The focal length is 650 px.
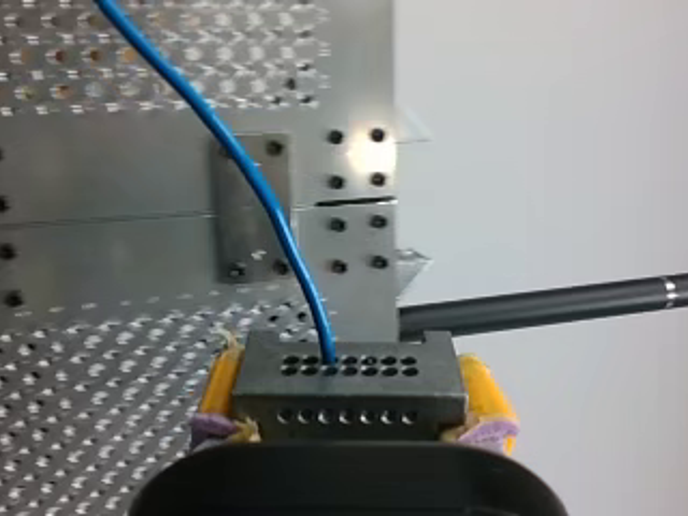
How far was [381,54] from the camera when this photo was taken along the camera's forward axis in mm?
436

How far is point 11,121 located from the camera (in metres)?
0.391

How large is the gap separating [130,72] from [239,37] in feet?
0.232

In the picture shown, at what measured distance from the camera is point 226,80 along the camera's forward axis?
416 mm

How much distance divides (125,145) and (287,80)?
0.363 ft

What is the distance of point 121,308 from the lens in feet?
1.403

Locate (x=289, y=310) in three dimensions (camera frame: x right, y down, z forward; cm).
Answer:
(-3.9, 3.7, 45.6)

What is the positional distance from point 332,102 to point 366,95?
24mm

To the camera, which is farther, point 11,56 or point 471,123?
point 471,123

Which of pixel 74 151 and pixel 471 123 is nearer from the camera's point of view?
pixel 74 151

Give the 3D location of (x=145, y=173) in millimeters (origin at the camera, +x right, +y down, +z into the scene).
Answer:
(-127, -54, 415)

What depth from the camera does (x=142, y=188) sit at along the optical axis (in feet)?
1.364

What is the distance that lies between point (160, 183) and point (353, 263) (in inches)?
5.57

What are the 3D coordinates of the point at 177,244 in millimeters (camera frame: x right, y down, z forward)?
(-110, -9, 428)

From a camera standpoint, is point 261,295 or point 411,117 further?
point 411,117

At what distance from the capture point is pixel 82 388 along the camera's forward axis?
43.4 cm

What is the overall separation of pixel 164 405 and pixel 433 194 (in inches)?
12.25

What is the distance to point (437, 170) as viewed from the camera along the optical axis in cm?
60.7

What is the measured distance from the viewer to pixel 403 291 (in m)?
0.491

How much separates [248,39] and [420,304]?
0.237 m

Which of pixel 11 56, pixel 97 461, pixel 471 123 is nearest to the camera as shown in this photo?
pixel 11 56

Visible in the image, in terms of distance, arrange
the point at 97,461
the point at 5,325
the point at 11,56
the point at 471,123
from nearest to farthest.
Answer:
the point at 11,56 → the point at 5,325 → the point at 97,461 → the point at 471,123

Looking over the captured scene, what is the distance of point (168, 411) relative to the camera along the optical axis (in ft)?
1.476
